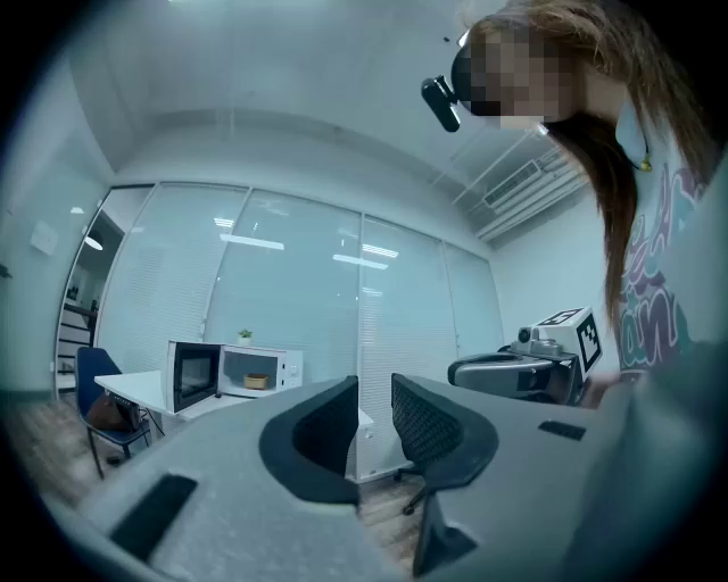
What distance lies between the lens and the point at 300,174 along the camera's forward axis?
1.474 metres

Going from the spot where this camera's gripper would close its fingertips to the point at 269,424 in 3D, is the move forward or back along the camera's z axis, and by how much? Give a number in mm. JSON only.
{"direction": "back", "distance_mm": 46}

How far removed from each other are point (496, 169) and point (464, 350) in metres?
2.508

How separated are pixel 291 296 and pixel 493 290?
2.642 metres

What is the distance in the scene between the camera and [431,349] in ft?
4.885

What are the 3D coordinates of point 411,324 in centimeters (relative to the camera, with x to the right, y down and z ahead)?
(36.8, 29.5, 147.7)

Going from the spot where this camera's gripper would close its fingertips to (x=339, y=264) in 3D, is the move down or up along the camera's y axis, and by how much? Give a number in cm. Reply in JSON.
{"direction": "up", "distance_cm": 27.3}

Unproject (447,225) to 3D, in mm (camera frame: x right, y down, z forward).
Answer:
(1081, -912, 2176)

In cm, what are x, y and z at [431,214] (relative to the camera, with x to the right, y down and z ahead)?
(82.8, -103.0, 210.5)

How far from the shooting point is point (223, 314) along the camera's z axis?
92.4 centimetres

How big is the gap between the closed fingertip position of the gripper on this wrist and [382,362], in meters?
1.264

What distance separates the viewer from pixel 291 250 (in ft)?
4.080

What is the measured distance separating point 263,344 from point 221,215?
1099 millimetres

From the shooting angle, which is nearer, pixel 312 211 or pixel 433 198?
pixel 312 211

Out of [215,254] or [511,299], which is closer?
[215,254]

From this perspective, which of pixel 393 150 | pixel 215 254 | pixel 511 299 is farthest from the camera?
pixel 511 299

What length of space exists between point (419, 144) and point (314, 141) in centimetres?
129.6

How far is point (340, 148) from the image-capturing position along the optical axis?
1.813 metres

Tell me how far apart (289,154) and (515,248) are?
10.858 ft

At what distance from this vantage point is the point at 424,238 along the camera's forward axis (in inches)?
74.99

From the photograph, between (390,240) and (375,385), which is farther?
(390,240)

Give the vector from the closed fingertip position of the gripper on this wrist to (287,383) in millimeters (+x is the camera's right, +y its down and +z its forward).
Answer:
(-393, 380, 591)

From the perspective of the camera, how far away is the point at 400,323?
1.437 metres

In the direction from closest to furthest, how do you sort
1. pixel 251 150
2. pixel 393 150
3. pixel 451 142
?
pixel 251 150
pixel 451 142
pixel 393 150

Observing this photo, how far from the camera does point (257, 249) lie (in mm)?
1136

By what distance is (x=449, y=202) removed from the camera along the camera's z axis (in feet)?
7.965

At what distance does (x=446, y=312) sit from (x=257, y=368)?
1718 millimetres
